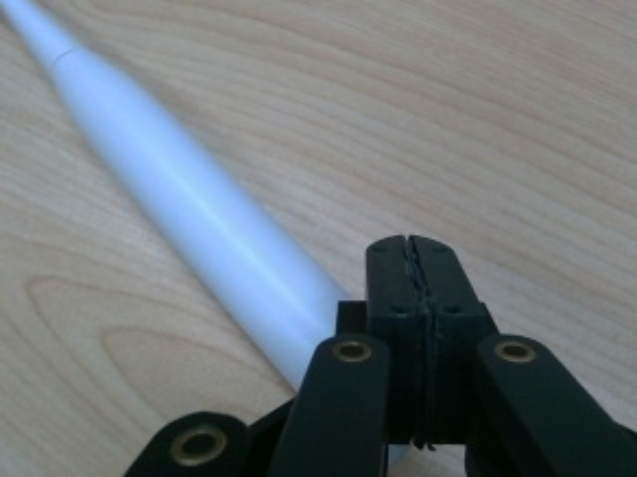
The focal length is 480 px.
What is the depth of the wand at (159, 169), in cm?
13.7
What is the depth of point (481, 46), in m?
0.173
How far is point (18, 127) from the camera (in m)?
0.156
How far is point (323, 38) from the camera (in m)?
0.173
